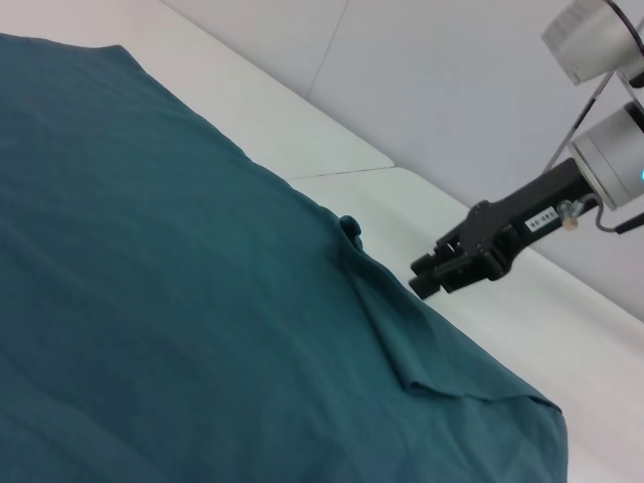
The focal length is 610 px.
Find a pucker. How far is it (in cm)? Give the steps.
Pixel: (349, 224)
Edges: (343, 215), (363, 247)
Apparent span = sqrt((363 - 343)^2 + (247 - 215)^2) = 38 px
True span: about 3.9 cm
Distance from the camera = focal length * true span / apparent span = 610 * 3.9 / 38 = 62.6 cm
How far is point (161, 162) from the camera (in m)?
0.574
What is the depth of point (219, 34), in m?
1.056
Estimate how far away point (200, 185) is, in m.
0.567
